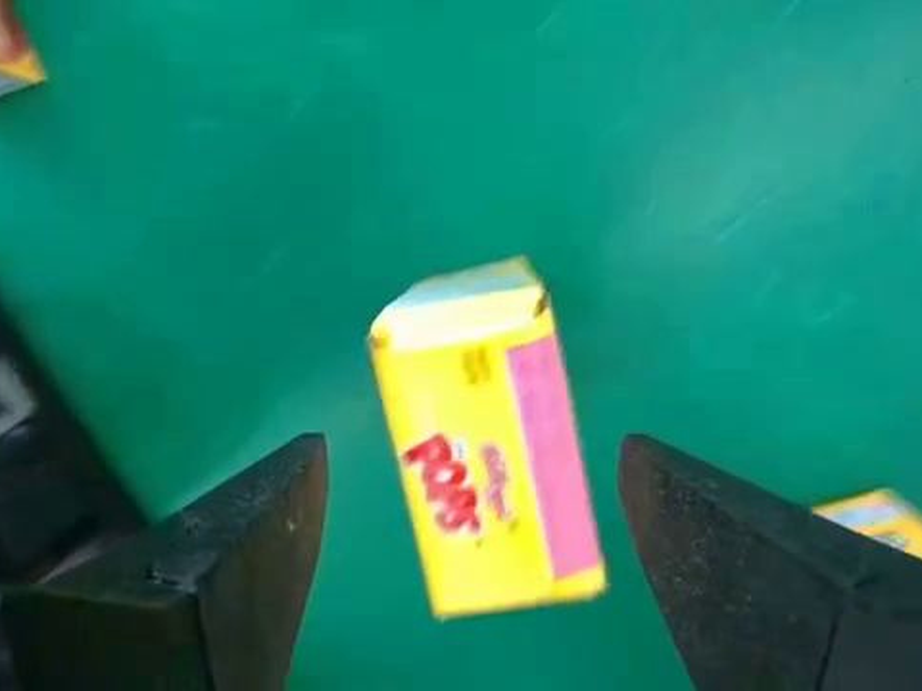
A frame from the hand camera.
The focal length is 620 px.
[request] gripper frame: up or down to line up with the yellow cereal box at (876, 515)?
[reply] down
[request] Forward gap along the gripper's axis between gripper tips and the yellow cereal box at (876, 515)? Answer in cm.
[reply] 10.3
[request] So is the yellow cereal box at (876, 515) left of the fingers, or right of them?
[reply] right
